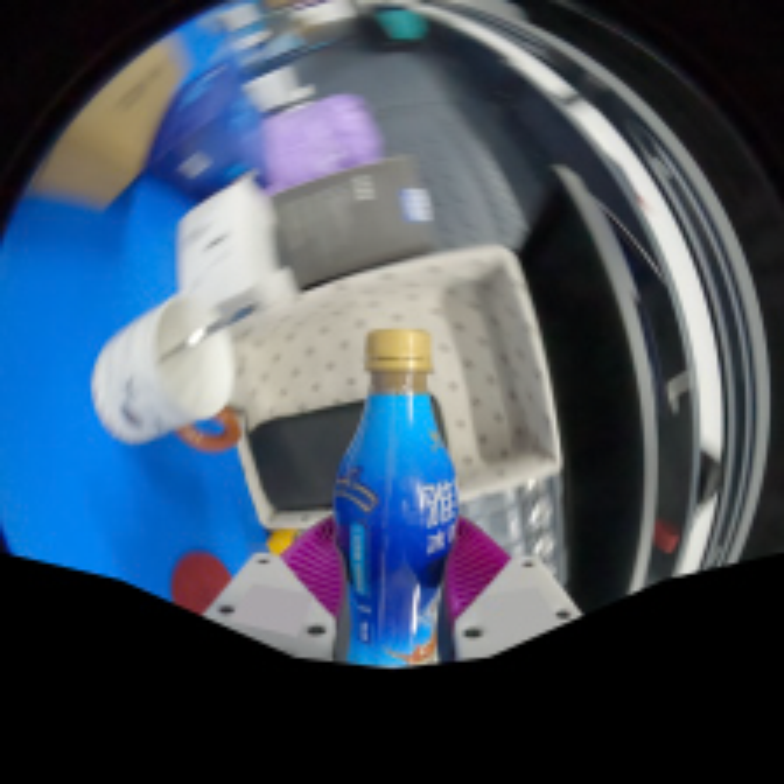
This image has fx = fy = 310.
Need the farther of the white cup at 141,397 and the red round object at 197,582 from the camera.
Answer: red round object
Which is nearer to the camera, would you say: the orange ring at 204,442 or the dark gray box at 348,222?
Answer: orange ring
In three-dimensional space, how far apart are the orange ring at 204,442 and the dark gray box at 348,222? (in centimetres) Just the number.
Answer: 30.1
